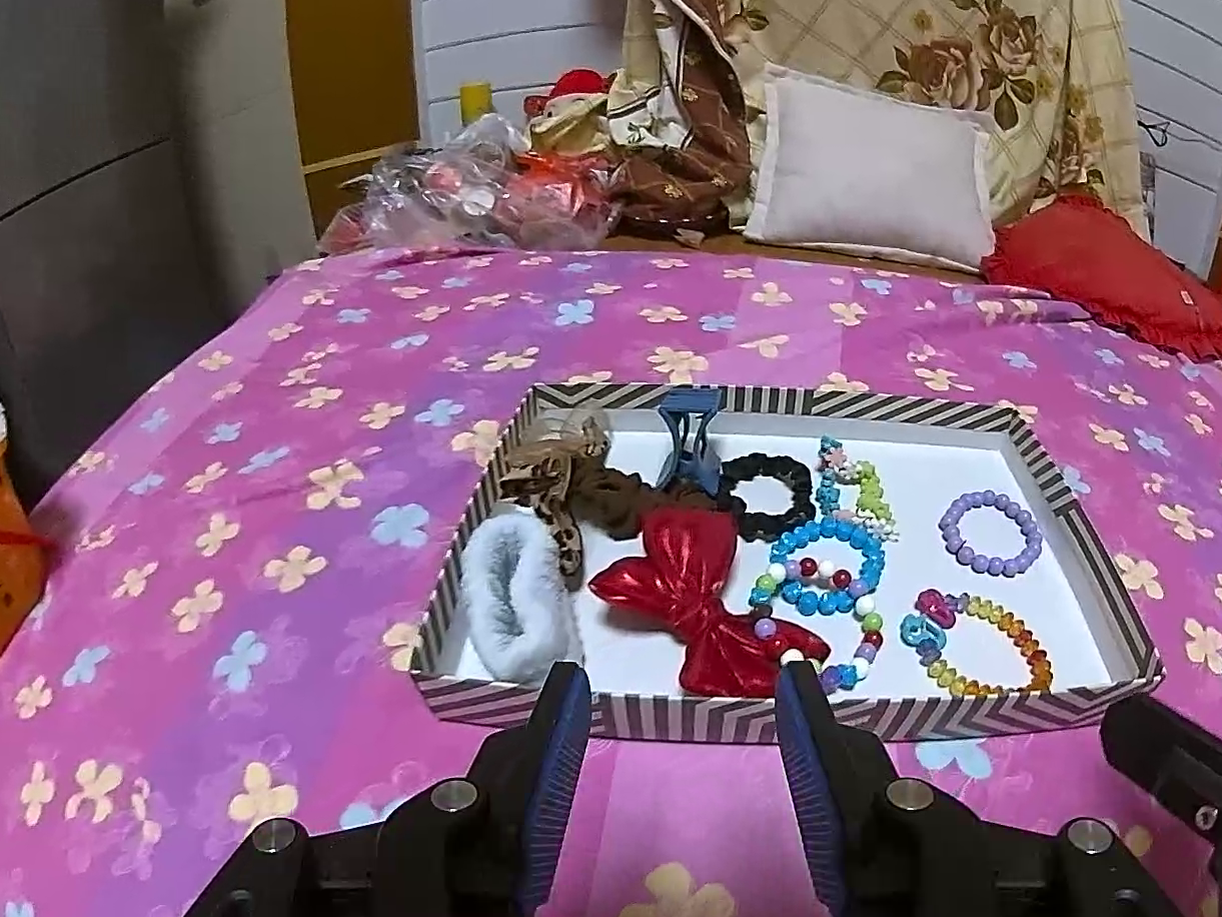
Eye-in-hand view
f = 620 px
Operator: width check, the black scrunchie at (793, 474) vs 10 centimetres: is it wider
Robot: No.
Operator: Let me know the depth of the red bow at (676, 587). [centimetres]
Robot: Maybe 27.5 centimetres.
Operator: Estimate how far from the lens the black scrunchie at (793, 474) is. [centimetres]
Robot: Looks like 34.9 centimetres.
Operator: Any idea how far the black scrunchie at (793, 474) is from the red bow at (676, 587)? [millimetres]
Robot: approx 114 millimetres
